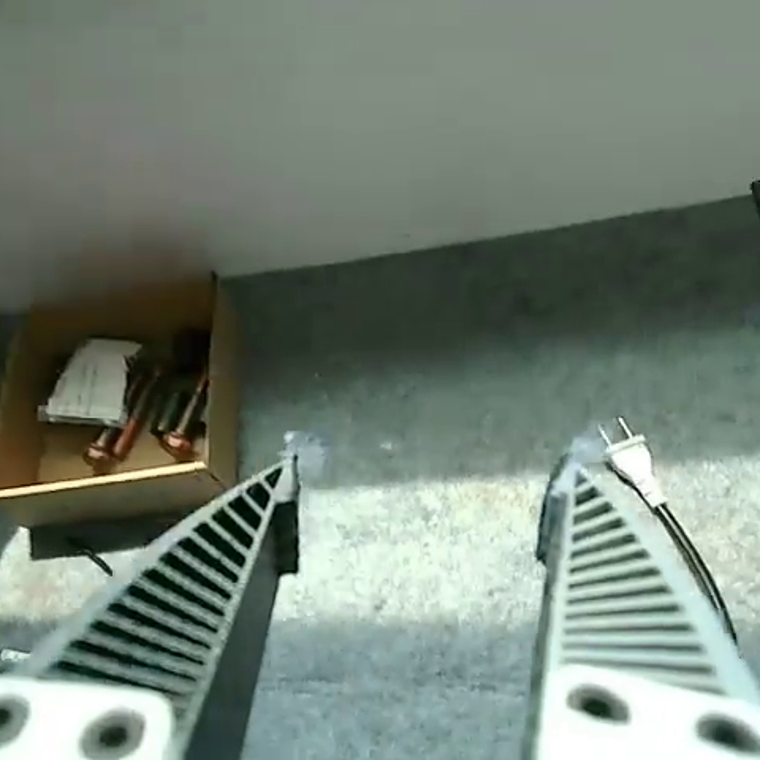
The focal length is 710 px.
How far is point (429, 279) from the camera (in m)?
0.52
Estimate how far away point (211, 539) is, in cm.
11.0
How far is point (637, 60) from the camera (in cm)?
39.5
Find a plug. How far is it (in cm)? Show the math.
Position in the image: (627, 455)
Edge pixels: (614, 426), (652, 508)
Apparent span = √((652 − 614)² + (508 − 426)²) = 90 px
Real span ≈ 5.2 cm
Distance = focal length × real span ÷ apparent span = 710 × 5.2 ÷ 90 = 41.0 cm
